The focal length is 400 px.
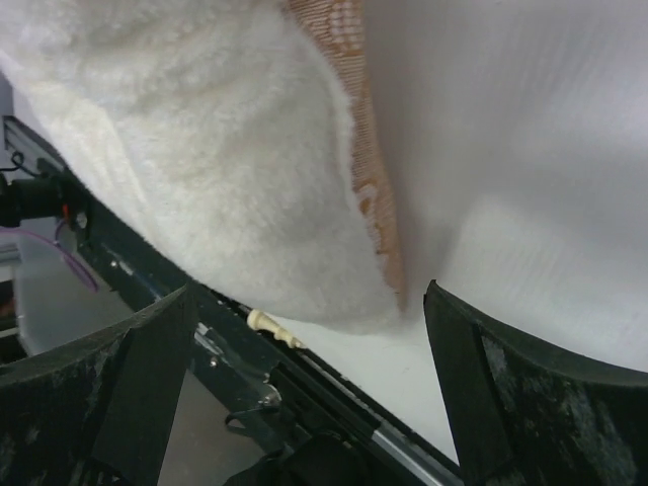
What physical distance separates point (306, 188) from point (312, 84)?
46mm

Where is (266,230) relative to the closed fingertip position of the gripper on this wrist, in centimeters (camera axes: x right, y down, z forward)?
(-2.4, -2.7, 5.2)

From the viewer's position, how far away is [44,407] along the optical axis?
0.07 meters

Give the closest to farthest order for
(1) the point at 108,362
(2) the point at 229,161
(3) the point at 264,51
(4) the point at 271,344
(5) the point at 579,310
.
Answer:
(1) the point at 108,362, (3) the point at 264,51, (2) the point at 229,161, (5) the point at 579,310, (4) the point at 271,344

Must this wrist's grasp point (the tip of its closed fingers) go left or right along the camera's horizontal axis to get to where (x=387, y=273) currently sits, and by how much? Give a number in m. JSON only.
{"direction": "right", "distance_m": 0.041}

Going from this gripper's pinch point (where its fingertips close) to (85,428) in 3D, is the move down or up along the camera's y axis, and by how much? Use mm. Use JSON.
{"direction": "down", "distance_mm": 18}

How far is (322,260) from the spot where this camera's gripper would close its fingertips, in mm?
64

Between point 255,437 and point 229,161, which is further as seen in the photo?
point 255,437

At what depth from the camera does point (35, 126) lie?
26.66 inches

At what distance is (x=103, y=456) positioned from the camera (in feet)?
0.28

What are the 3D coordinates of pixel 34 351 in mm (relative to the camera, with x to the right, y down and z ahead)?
(-702, 256, 944)

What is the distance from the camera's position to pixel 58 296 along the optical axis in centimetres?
76.3

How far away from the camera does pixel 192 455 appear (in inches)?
20.72

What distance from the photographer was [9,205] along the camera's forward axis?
1.852ft

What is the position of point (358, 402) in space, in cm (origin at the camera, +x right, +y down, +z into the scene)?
(2.7, 13.1, 33.1)

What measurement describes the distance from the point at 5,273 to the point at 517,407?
112.8 centimetres

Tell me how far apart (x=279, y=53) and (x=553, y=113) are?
14.6cm

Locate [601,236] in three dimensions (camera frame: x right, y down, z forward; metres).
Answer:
(0.143, -0.005, 0.204)

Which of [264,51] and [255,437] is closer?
[264,51]

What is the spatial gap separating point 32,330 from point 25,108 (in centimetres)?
52.4

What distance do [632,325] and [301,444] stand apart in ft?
0.86

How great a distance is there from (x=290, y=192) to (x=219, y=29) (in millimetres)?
73

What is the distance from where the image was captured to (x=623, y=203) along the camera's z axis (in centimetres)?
19.6

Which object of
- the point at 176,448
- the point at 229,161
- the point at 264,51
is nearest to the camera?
the point at 264,51

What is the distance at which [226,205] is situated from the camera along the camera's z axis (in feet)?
0.66

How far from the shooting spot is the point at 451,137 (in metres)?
0.24
